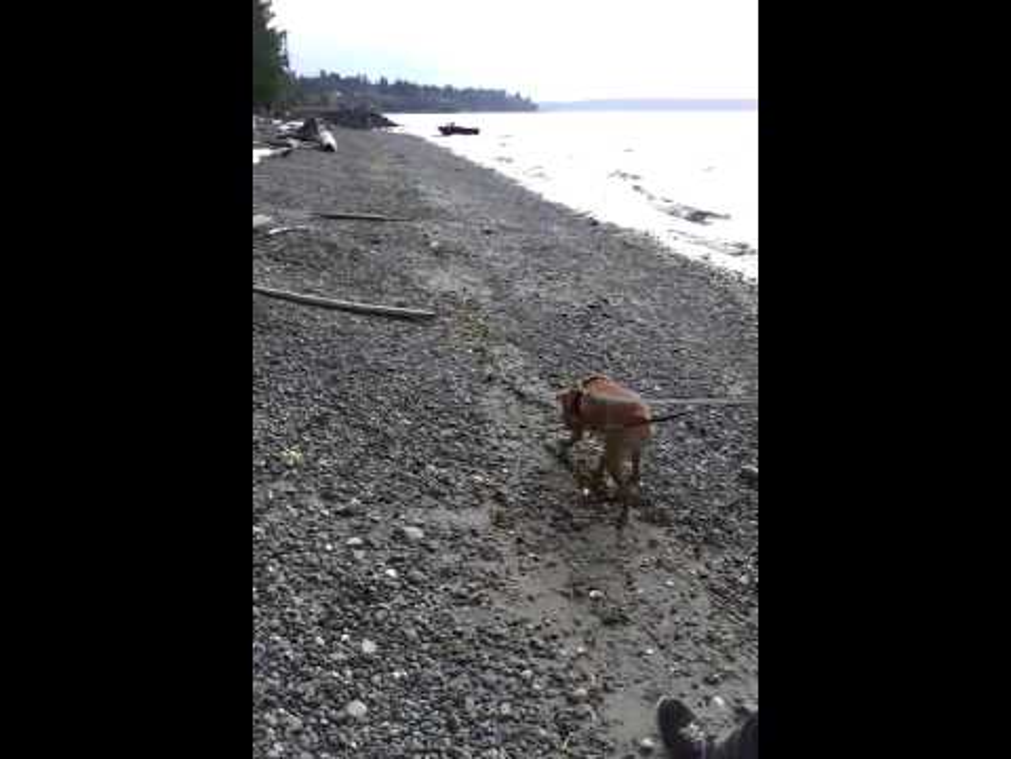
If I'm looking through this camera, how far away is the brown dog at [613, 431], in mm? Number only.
3412
